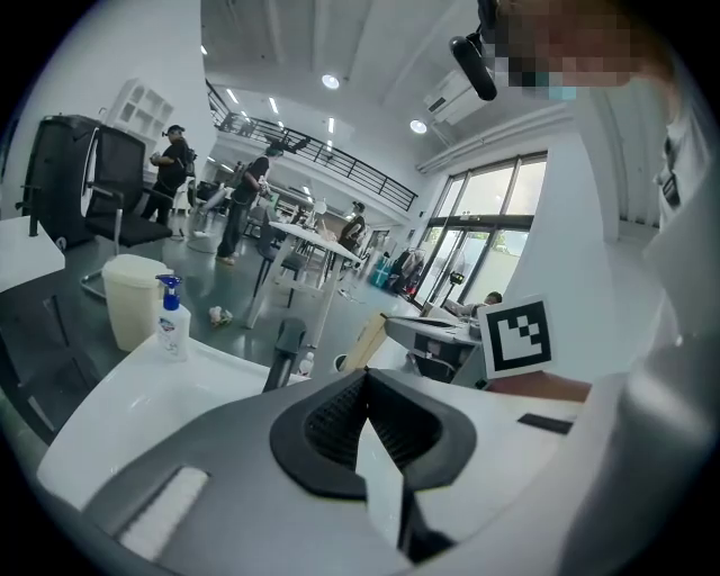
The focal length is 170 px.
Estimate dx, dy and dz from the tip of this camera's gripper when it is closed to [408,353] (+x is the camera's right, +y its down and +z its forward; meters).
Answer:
(0.502, 0.696, 1.640)

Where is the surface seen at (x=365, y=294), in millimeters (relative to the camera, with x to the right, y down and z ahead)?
(58, 176, 3384)

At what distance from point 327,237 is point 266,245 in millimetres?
593

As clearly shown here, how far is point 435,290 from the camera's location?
12.864 feet

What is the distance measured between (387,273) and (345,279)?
1478mm

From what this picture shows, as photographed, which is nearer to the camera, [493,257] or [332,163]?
[493,257]

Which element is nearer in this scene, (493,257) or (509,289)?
(509,289)

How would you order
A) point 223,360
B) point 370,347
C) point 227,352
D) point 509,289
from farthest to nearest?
1. point 509,289
2. point 227,352
3. point 223,360
4. point 370,347

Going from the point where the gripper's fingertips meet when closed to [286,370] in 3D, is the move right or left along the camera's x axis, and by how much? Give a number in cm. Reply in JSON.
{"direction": "left", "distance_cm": 12.7}

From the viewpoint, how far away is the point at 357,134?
4.860 meters

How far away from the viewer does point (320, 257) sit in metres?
4.580

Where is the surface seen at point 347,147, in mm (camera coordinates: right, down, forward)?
(-537, -4900, 5077)

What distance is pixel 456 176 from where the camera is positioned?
4418 mm

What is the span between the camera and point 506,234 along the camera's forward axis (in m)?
2.616

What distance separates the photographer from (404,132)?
14.902ft

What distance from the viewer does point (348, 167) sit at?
516.9 cm

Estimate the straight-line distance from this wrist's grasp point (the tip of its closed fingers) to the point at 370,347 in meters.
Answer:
0.141

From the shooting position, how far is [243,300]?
1306 millimetres

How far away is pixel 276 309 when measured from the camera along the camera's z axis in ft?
4.729

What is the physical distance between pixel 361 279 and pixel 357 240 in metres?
1.730

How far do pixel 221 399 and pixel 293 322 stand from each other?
20.6cm

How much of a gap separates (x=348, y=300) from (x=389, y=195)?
15.987ft

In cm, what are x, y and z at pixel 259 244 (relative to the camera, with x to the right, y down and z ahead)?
(-88.2, -35.0, 131.1)

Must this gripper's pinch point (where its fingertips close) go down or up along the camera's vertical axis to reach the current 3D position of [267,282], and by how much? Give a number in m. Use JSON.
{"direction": "up", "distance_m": 0.069}

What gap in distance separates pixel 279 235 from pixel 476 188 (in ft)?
16.096

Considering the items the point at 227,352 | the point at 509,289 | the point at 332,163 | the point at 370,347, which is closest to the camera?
the point at 370,347

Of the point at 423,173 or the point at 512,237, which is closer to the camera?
the point at 512,237
